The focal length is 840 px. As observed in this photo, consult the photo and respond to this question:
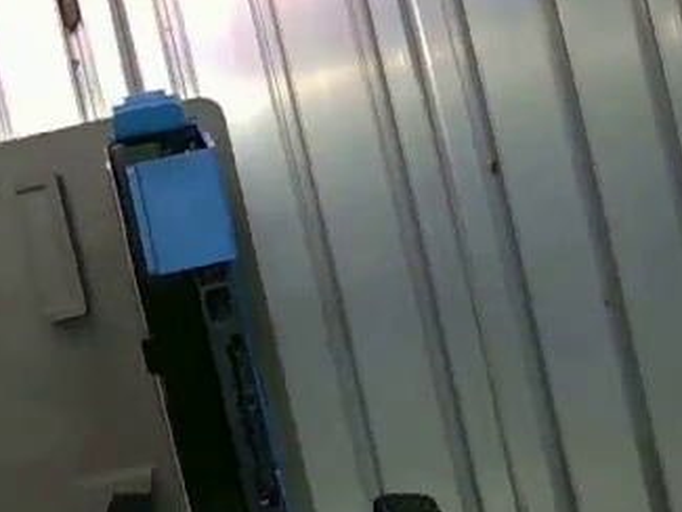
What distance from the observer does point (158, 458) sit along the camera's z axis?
0.340m

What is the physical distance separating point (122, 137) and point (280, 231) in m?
0.175

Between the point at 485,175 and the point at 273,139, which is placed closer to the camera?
the point at 273,139

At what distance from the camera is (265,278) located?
35.2 cm

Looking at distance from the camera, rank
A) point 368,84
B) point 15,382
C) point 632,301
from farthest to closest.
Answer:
point 632,301, point 368,84, point 15,382

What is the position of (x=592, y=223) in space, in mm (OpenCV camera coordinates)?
(108, -15, 380)

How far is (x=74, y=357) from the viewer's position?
0.330m

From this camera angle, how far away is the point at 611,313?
0.385 meters

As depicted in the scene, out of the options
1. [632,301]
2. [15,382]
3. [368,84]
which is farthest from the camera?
[632,301]

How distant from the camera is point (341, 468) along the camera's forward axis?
0.361 m

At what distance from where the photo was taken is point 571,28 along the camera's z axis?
373 mm

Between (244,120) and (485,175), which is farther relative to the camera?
(485,175)

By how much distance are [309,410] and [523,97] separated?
0.532 feet

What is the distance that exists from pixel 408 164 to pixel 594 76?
0.091 metres

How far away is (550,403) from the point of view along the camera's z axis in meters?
0.380

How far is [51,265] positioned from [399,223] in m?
0.147

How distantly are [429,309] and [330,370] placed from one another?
0.165 feet

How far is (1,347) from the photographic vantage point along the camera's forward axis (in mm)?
324

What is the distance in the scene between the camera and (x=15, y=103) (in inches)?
12.98

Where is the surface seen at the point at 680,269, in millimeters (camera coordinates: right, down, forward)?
(146, 5, 386)

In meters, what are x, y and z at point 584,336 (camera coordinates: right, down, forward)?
(0.103, 0.034, 0.380)

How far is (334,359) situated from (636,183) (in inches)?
5.98
